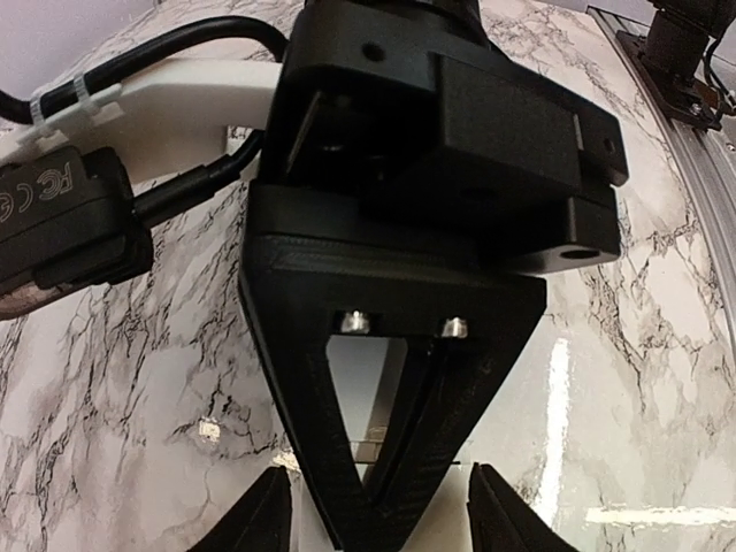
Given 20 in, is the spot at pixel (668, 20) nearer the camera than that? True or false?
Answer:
true
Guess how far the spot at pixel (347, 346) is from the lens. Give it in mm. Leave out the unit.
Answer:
151
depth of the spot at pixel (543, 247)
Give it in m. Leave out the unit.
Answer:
0.063
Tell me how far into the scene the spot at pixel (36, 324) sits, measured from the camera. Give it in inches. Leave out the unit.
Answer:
6.2
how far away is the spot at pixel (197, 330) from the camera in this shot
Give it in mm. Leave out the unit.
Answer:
157
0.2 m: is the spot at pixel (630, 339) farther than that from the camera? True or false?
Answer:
false
